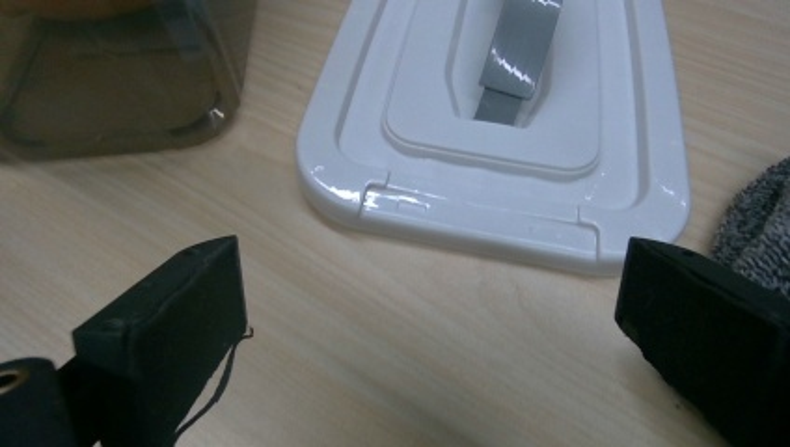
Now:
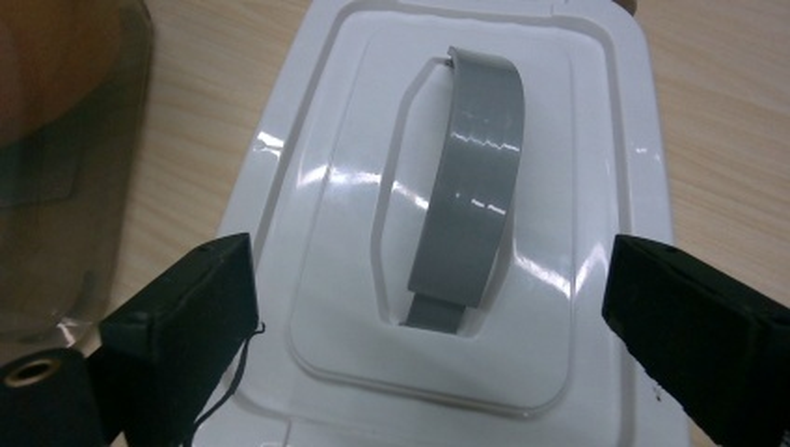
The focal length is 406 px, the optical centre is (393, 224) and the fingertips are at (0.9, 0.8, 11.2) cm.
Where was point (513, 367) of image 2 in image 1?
[556, 147]
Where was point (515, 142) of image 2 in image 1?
out of view
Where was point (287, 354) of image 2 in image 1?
[383, 137]
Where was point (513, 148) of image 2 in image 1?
out of view
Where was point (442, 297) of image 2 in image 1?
[505, 90]
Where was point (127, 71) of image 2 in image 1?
out of view
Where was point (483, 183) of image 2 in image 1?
out of view
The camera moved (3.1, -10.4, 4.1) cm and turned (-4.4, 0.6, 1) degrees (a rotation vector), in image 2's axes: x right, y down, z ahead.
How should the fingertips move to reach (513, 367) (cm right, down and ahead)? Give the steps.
Match in image 1: (556, 147)
Lens distortion: small
With the camera's turn undone = (556, 147) rotated by (4.4, -0.6, -1) degrees = (552, 112)
Parallax in y = 112 - 367 = -255 px
Pixels from centre = 112 - 224 = -112 px
Depth = (focal length * move down - pixels from centre * move ahead) / parallax = (406 * (-10.4) - (-112) * 4.1) / (-255) = (-4222.4 - (-459.2)) / (-255) = -3763.2 / (-255) = 14.8 cm
Right of the camera = (x - centre x) * depth / focal length = (513 - 393) * 14.8 / 406 = 4.4 cm
Down from the camera = (y - centre y) * depth / focal length = (367 - 224) * 14.8 / 406 = 5.2 cm
From the fingertips = (right, down, depth) - fingertips = (4.4, 5.2, 14.8) - (0.9, 0.8, 11.2) = (3.5, 4.4, 3.6) cm
Between the fingers? no
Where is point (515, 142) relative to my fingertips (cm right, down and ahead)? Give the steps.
Match in image 1: out of view, so can't triangulate
Depth: about 12.6 cm
Right of the camera = (x - centre x) * depth / focal length = (515 - 393) * 12.6 / 406 = 3.8 cm
Down from the camera = (y - centre y) * depth / focal length = (142 - 224) * 12.6 / 406 = -2.5 cm
From the fingertips = (right, down, depth) - fingertips = (3.8, -2.5, 12.6) - (0.9, 0.8, 11.2) = (2.9, -3.3, 1.4) cm
Between the fingers? no
